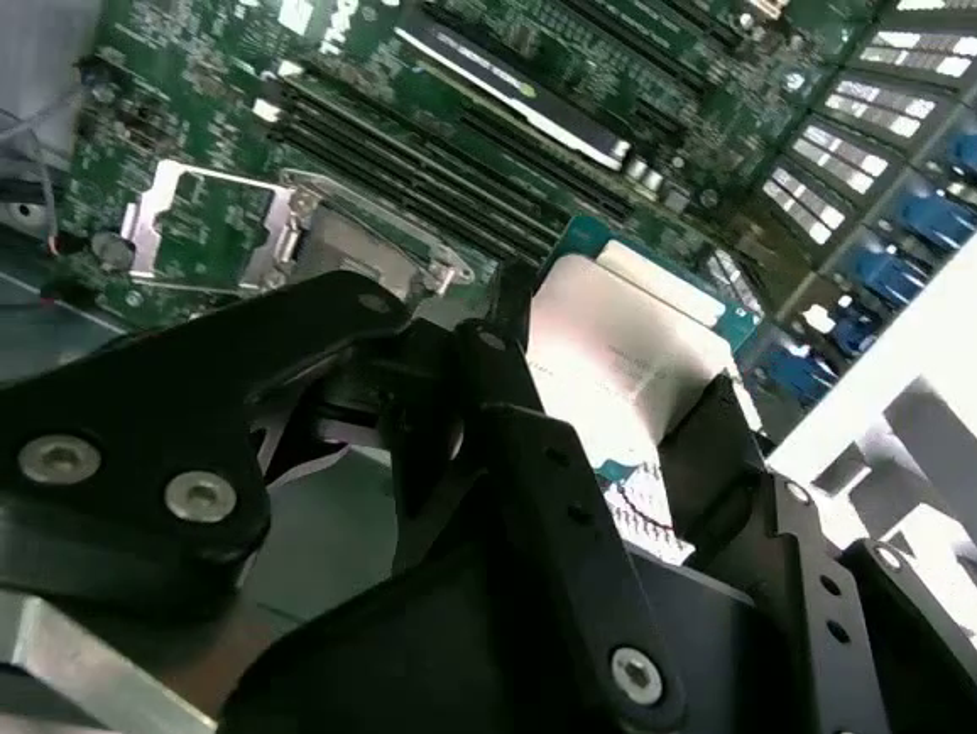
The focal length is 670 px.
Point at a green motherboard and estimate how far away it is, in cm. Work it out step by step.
Location: (448, 131)
Edges: (73, 163), (763, 163)
Apparent size = 763 - 73 = 690 px
Actual size: about 32.3 cm
Depth = focal length * actual size / apparent size = 670 * 32.3 / 690 = 31.4 cm
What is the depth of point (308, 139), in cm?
30.0
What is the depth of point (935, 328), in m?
0.178
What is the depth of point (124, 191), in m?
0.321
